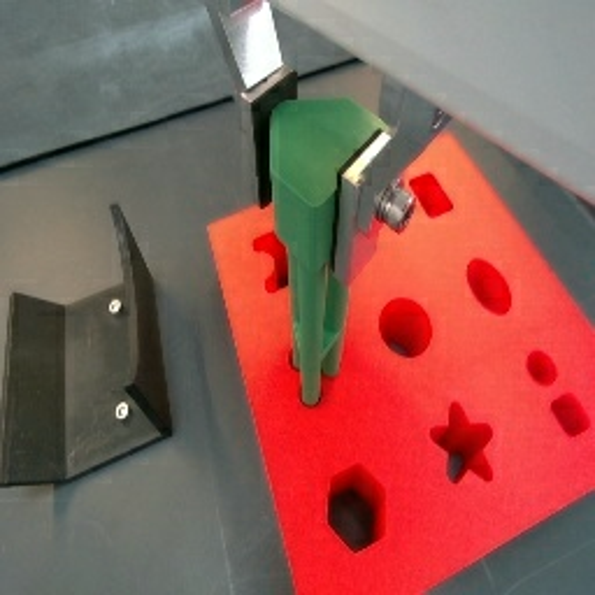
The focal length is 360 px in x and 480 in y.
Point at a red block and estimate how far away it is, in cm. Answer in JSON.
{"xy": [456, 417], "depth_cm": 22.8}
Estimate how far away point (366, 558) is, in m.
0.190
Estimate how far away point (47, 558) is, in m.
0.240
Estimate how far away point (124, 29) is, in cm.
40.3
